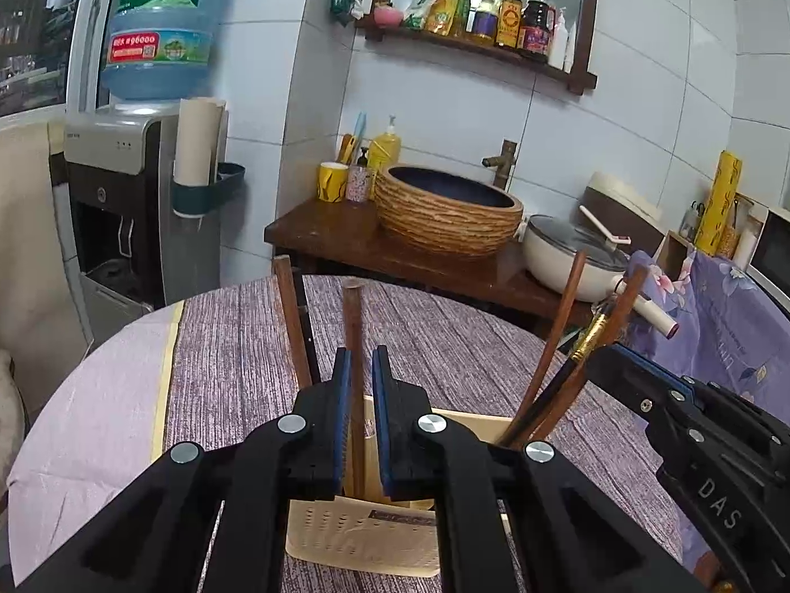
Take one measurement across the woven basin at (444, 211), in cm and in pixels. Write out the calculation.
Physical size ≈ 33.7 cm
Edges: (374, 195), (515, 230)
Size in pixels = √((515 − 374)² + (230 − 195)²) = 145 px
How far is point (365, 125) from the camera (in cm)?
105.8
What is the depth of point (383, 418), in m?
0.08
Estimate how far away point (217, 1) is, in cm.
54.5
